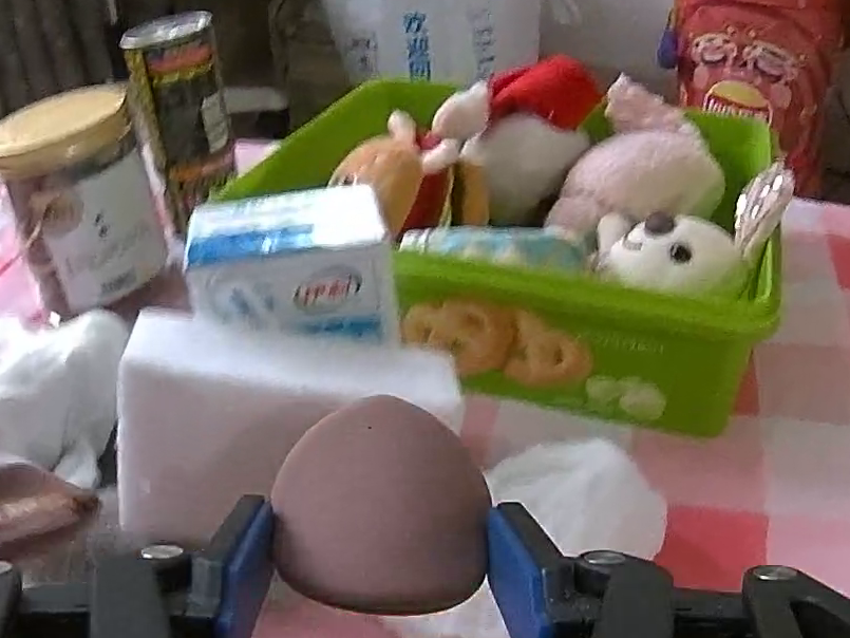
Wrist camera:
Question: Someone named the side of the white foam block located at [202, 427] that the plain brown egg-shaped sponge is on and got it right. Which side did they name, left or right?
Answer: right

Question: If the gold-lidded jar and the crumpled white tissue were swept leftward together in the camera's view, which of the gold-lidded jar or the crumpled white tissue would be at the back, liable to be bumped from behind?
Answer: the crumpled white tissue

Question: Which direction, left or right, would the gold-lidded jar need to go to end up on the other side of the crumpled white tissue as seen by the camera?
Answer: right

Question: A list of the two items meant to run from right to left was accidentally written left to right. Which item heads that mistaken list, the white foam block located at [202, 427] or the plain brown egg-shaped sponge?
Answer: the white foam block

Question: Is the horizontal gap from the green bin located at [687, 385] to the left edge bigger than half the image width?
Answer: yes

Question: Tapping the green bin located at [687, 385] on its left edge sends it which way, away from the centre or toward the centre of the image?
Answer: away from the centre

